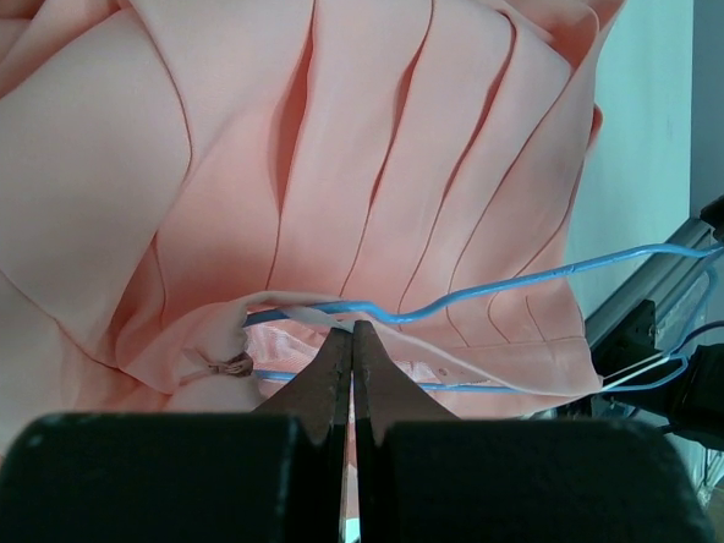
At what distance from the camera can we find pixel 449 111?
206 mm

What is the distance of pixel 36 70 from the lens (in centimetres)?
12.4

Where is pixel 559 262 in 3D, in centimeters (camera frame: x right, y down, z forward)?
(11.3, -0.6, 27.4)

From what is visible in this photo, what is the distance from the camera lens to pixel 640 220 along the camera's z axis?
1.660 feet

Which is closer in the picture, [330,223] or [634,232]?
[330,223]

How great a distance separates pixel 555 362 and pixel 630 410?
311mm

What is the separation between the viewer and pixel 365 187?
194 mm

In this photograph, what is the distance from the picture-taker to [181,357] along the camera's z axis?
0.153 metres

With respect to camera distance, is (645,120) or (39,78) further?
(645,120)

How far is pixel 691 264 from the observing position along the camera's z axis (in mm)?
632

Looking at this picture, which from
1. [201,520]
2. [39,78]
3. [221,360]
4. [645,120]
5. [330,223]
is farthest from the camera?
[645,120]

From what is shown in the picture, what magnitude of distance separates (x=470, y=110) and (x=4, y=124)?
0.171 meters

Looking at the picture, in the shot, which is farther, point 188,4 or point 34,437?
point 188,4

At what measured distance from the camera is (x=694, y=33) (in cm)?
57.3

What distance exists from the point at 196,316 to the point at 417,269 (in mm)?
116

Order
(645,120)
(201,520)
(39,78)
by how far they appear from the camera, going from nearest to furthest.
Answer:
(201,520)
(39,78)
(645,120)

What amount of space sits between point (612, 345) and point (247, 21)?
47.8 cm

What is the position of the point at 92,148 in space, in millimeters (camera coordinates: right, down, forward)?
(-72, -33, 126)

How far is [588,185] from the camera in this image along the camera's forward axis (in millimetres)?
415

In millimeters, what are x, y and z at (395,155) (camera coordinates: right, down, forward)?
(14, -48, 197)

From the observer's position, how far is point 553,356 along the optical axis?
0.860 ft

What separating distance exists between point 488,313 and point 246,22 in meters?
0.193

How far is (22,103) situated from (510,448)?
5.31 inches
